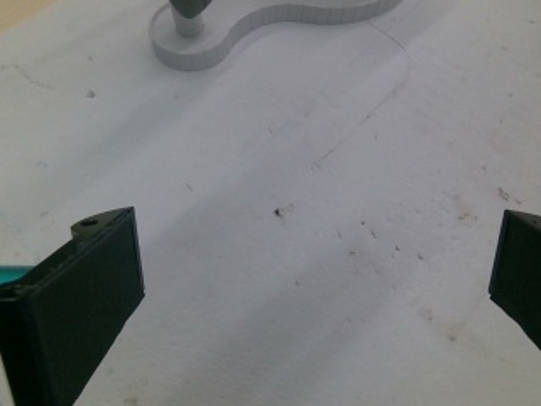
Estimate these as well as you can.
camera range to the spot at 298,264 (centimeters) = 21
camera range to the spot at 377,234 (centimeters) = 22
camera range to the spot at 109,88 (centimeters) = 26
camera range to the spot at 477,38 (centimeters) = 28
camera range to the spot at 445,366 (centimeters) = 19
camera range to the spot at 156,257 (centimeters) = 21
